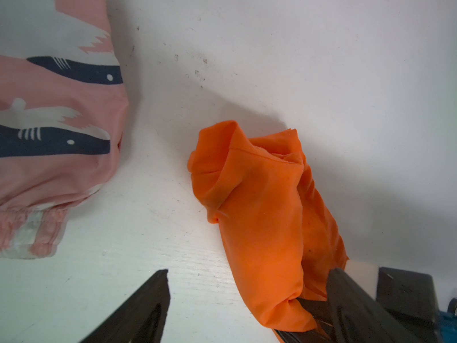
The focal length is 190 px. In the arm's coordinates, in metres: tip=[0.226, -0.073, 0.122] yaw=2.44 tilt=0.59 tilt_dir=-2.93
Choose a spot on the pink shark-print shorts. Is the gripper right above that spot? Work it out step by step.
Pink shark-print shorts: at (38, 133)
Where the gripper would land: (219, 231)
Offset right in the image ≈ -0.118 m
Offset up in the image ≈ 0.073 m
Image right, in the arm's axes = (cos(yaw), sin(yaw)) = (cos(2.44), sin(2.44)) = (-0.764, 0.645)
Image up, in the arm's axes = (-sin(yaw), cos(yaw)) = (-0.645, -0.764)
Move = offset right * image right + offset up * image up = -0.118 * (-0.764, 0.645) + 0.073 * (-0.645, -0.764) = (0.043, -0.132) m
Goal = tip + move = (0.226, -0.073) + (0.043, -0.132) = (0.269, -0.205) m
Distance to move = sqrt(0.043^2 + (-0.132)^2) = 0.139 m
Lined up (within 0.02 m)? 0.139 >= 0.02, so no
